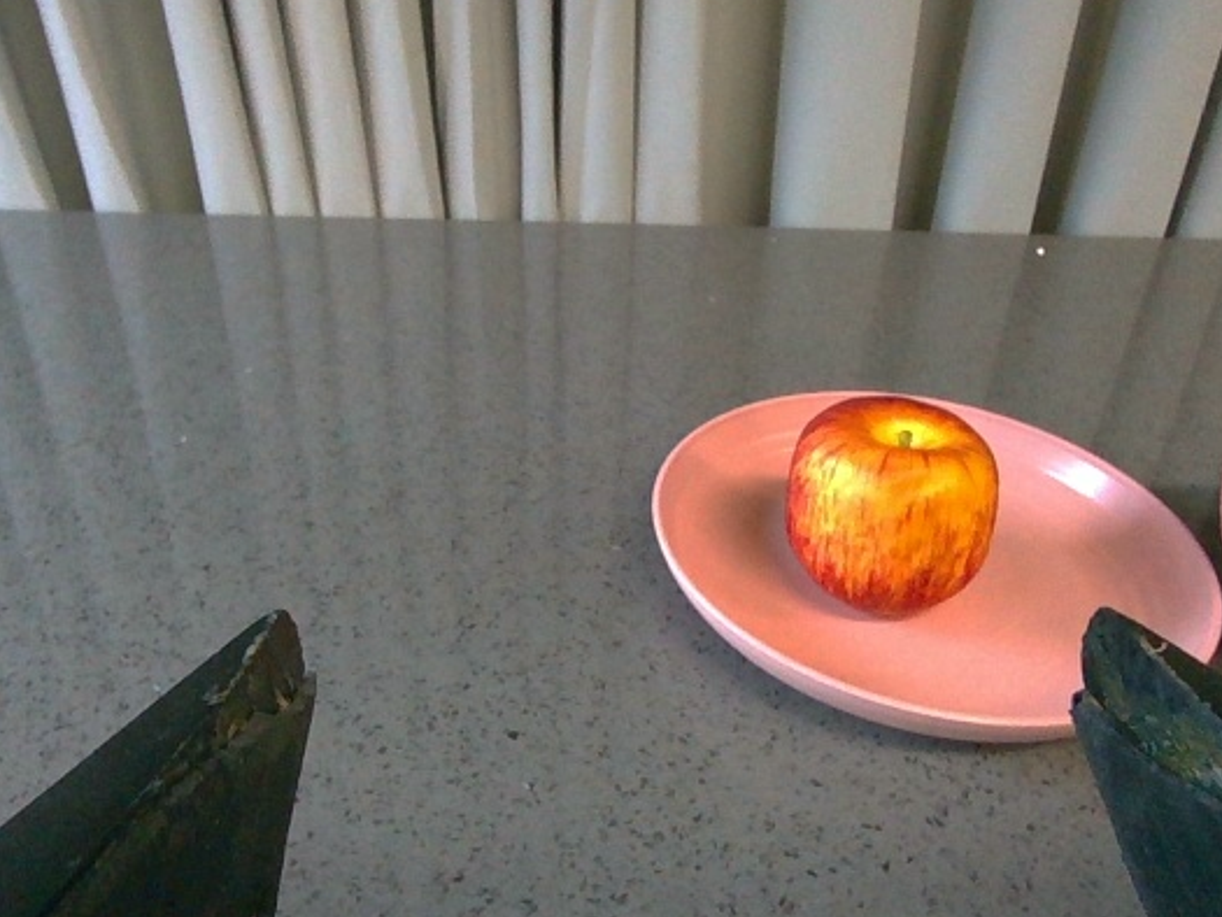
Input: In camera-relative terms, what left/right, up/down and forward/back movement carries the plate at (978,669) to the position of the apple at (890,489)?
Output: 35 mm left, 60 mm up, 15 mm back
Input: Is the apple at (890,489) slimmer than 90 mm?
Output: Yes
